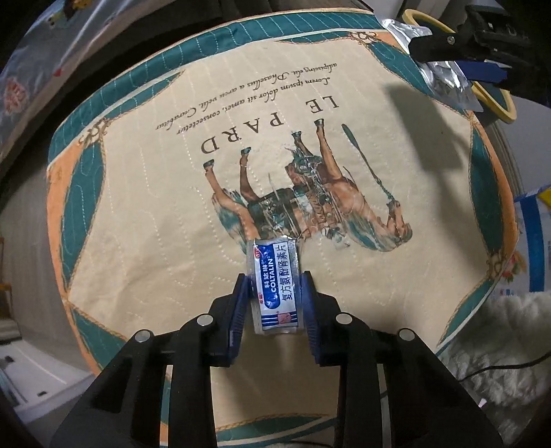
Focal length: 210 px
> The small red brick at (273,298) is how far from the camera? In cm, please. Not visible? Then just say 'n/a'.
n/a
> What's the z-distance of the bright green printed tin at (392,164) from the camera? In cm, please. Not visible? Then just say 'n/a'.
n/a
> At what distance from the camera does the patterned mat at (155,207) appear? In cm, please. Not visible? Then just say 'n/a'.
13.1
